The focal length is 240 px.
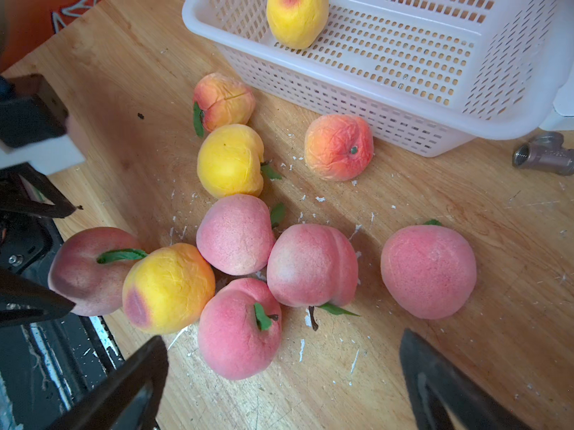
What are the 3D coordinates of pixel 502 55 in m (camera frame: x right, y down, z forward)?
(0.231, -0.160, 0.258)

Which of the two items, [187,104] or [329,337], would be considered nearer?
[329,337]

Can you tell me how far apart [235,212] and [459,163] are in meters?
0.259

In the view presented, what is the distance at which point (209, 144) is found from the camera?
0.795 feet

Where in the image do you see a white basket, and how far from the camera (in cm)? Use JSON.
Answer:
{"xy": [357, 108], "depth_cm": 24.8}

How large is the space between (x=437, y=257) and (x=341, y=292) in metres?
0.078

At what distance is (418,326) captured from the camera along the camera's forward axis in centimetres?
23.7

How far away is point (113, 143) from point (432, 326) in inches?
17.89

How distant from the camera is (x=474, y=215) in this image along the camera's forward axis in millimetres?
261

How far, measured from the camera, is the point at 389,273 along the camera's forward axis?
213 mm

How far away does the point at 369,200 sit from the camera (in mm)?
279

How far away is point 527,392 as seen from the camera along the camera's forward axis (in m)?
0.213

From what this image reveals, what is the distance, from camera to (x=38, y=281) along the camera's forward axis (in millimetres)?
300

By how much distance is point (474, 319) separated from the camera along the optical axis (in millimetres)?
233

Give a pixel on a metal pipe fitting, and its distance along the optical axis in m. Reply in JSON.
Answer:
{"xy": [547, 154], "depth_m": 0.248}

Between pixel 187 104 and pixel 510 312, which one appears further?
pixel 187 104

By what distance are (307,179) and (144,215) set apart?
21.3cm

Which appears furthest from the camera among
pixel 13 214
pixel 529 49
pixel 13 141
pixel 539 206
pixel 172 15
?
pixel 172 15

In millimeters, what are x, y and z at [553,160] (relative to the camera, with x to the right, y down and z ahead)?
(271, -52, 248)
